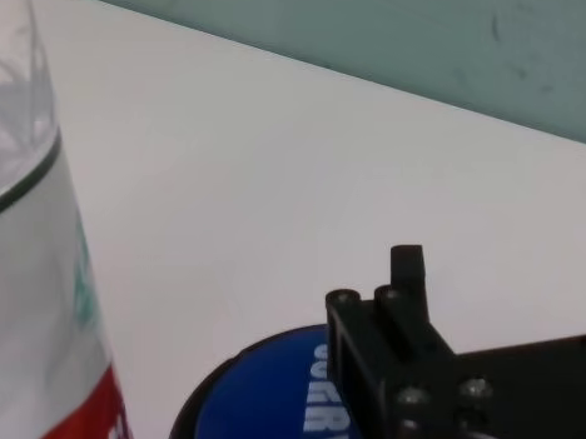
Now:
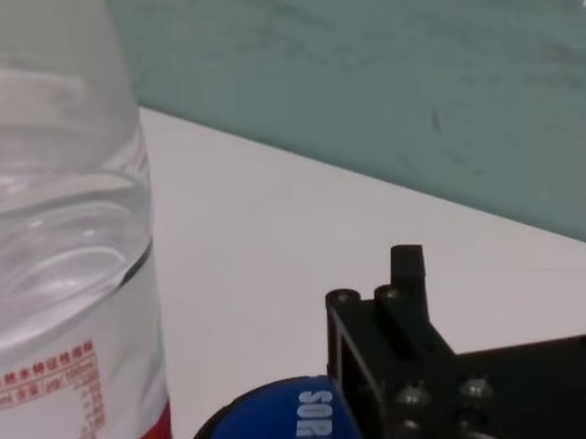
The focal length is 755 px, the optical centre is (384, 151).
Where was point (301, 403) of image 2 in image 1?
[316, 359]
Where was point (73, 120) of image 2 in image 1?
out of view
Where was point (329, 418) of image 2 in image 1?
hidden
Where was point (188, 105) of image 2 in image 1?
[223, 21]
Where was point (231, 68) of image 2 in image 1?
out of view
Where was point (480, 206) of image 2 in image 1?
[543, 130]
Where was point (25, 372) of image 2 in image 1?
out of view
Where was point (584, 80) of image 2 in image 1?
out of view
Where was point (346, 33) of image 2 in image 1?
out of view
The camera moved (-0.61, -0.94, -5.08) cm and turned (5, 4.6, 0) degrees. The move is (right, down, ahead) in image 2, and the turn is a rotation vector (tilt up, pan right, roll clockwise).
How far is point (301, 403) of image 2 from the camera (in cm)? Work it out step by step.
Same point in image 1: (316, 359)
Lens distortion: small
Without the rotation = (316, 359) rotated by (-5, -4.6, 0) degrees = (251, 435)
Parallax in x = 251 - 301 = -50 px
Pixels from centre = 251 - 384 = -133 px
Depth = (focal length · move right - pixels from centre · move ahead) / parallax = (755 · (-0.61) - (-133) · (-5.08)) / (-50) = (-460.55 - 675.64) / (-50) = -1136.19 / (-50) = 22.7 cm
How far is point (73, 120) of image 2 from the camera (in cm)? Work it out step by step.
Same point in image 1: out of view, so can't triangulate
Estimated depth ≈ 12.2 cm
